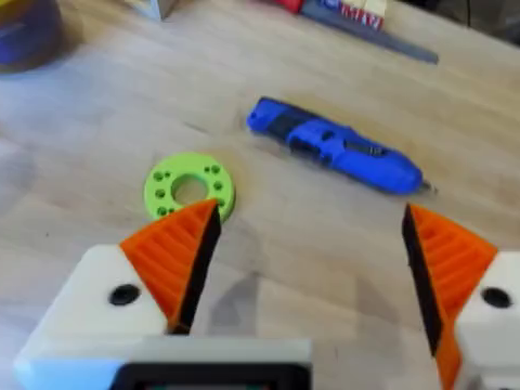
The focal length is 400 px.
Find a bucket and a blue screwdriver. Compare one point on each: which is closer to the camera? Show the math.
Bucket: at (5, 30), depth ≈ 37.8 cm
Blue screwdriver: at (317, 139), depth ≈ 43.0 cm
Depths: 37.8 < 43.0
Closer to the camera: bucket
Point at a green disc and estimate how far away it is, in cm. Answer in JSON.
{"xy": [183, 167], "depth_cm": 41.2}
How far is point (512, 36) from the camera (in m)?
1.80
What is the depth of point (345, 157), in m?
0.43
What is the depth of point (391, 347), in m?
0.40
